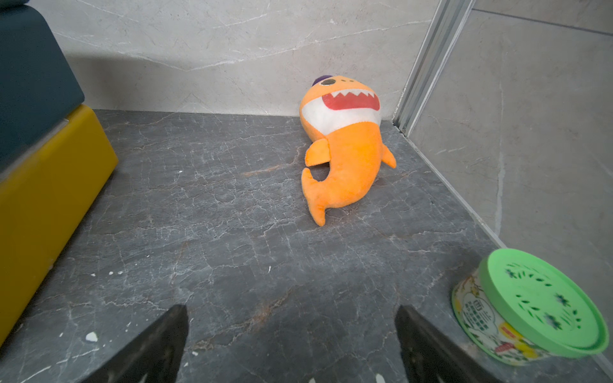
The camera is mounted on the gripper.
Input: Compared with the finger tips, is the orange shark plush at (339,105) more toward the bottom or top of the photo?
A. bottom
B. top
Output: B. top
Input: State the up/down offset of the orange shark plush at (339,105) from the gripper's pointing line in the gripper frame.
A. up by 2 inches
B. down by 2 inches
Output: A. up by 2 inches
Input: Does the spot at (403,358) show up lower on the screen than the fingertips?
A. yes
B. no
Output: A. yes
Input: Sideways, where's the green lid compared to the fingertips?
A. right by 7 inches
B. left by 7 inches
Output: A. right by 7 inches
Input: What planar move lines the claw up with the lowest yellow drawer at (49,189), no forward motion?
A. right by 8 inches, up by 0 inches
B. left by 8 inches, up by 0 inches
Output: B. left by 8 inches, up by 0 inches
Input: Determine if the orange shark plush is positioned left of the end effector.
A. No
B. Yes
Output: A. No
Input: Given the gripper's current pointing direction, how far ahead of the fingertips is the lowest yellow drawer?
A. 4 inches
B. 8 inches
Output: A. 4 inches
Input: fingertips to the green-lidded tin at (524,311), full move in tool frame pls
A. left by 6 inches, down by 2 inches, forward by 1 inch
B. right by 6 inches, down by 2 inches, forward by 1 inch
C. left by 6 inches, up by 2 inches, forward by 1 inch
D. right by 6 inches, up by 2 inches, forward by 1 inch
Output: B. right by 6 inches, down by 2 inches, forward by 1 inch
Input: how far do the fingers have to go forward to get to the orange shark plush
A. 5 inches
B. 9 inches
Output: B. 9 inches
